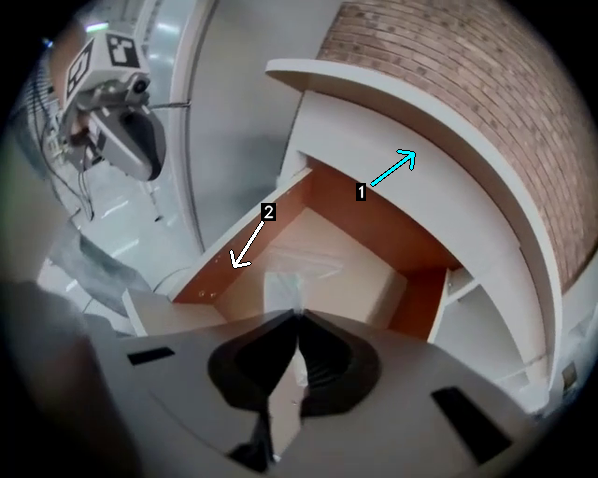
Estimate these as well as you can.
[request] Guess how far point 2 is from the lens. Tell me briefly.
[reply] Depth: 0.21 meters.
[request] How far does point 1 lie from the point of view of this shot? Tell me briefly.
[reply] Approximately 0.10 meters.
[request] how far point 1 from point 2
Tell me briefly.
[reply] About 0.27 meters, straight-line.
